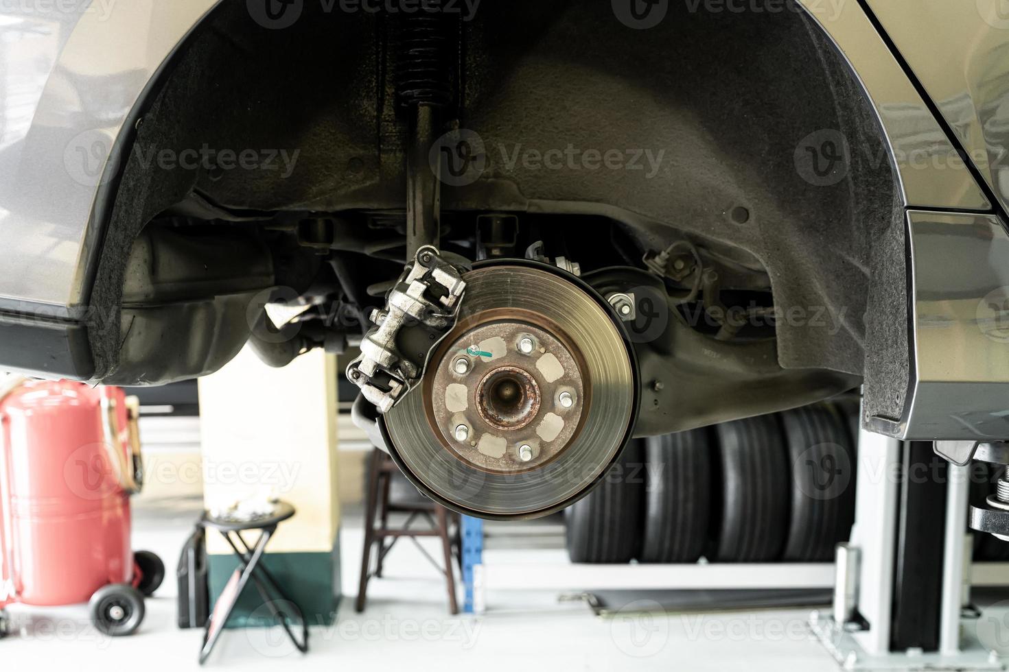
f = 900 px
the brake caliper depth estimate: 974 mm
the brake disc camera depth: 992 mm
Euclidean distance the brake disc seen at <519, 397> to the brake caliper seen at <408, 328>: 144 mm
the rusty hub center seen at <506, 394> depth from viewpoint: 993 mm
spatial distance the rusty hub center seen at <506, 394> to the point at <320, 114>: 466 mm
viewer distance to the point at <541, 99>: 1162 mm
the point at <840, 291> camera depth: 1081 mm
